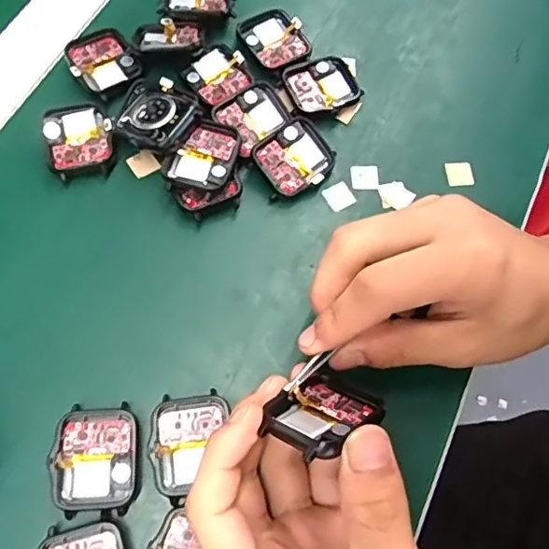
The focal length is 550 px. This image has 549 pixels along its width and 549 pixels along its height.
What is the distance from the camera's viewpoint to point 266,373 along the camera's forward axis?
28.0 cm

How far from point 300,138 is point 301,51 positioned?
0.068 meters

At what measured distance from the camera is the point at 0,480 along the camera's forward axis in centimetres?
25.2

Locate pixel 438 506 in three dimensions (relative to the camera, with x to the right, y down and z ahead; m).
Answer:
(0.124, 0.176, 0.413)

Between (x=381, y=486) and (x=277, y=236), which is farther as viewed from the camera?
(x=277, y=236)

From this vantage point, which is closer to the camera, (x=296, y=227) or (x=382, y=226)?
(x=382, y=226)

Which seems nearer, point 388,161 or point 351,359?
point 351,359

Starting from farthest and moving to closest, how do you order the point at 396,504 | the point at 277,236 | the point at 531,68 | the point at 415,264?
1. the point at 531,68
2. the point at 277,236
3. the point at 415,264
4. the point at 396,504

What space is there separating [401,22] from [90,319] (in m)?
0.280

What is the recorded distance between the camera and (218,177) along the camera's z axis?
29.4cm

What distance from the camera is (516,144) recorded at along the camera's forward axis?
34.7 centimetres

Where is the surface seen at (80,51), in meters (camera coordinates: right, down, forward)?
(-0.117, -0.135, 0.330)

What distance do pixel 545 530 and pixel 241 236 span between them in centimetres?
30.4

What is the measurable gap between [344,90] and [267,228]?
0.103m

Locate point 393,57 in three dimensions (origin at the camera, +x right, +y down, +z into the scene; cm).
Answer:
(7.8, -14.2, 35.7)

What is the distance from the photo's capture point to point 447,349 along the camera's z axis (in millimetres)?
241

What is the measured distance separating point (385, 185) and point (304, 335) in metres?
0.127

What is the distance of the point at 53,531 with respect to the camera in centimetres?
24.0

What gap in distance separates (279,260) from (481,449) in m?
0.253

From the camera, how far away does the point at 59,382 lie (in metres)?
0.272

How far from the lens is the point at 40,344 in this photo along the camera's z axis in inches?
11.00

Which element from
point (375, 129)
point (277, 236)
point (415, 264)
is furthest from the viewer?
point (375, 129)

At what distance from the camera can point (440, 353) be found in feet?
0.791
